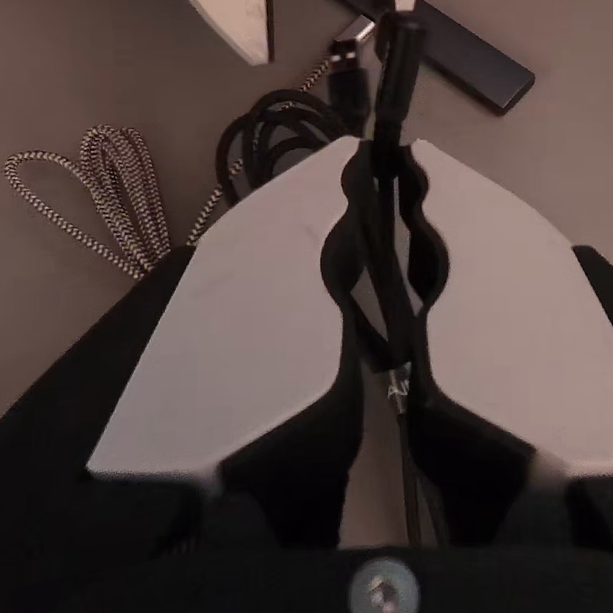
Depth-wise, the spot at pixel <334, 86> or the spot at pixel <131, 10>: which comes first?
spot at pixel <334, 86>

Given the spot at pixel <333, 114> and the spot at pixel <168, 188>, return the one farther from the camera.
spot at pixel <168, 188>

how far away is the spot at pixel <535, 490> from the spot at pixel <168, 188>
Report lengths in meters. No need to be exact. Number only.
0.22

